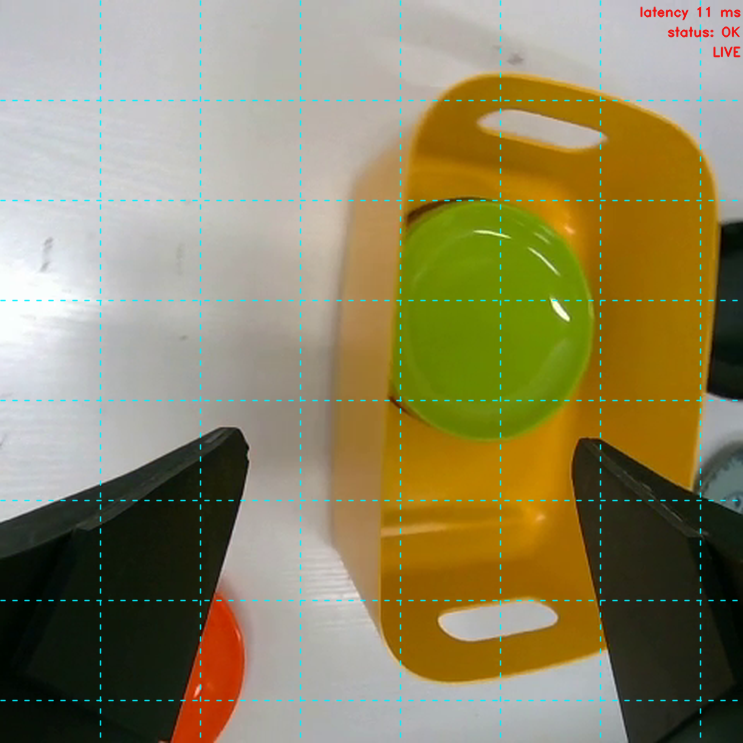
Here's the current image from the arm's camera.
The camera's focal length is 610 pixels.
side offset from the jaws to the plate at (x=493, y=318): 1.7 inches to the right
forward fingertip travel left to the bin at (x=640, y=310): 8.5 inches
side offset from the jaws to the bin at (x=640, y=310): 5.7 inches to the right
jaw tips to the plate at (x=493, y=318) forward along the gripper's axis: 7.6 inches
